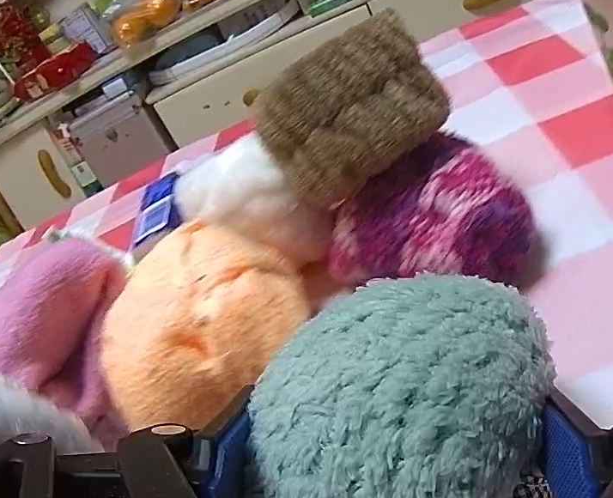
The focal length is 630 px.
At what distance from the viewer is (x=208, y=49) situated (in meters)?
1.46

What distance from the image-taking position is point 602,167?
0.919 feet

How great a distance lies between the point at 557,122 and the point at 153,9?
1.25 metres

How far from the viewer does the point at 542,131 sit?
0.33m

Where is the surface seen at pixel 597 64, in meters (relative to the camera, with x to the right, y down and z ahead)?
(0.181, -0.117, 0.360)

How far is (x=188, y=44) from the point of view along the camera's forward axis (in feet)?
4.82

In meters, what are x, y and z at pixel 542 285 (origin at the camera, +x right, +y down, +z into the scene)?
(0.093, 0.015, 0.241)

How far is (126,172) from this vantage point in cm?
159.0

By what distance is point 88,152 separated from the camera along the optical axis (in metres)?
1.57

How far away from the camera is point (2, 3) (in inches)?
64.31

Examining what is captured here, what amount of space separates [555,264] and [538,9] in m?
0.32

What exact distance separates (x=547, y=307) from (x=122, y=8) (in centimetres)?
146.9

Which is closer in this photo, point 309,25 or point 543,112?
point 543,112

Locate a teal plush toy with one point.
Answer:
[395,416]

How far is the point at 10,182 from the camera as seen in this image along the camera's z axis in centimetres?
169.0

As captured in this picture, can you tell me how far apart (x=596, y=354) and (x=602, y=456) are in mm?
128
